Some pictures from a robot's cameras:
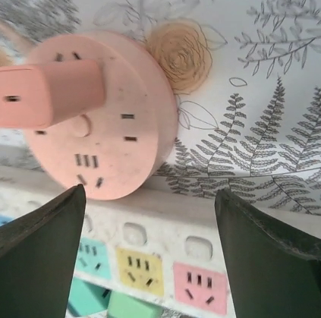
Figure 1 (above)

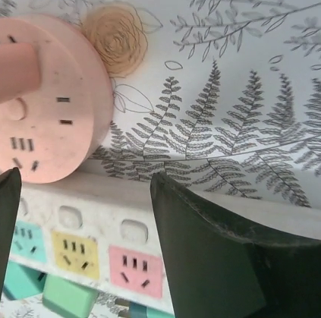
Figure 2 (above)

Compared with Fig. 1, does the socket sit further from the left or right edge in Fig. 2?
right

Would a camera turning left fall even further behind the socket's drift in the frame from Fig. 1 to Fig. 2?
no

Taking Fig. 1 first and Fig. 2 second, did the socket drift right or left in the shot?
left

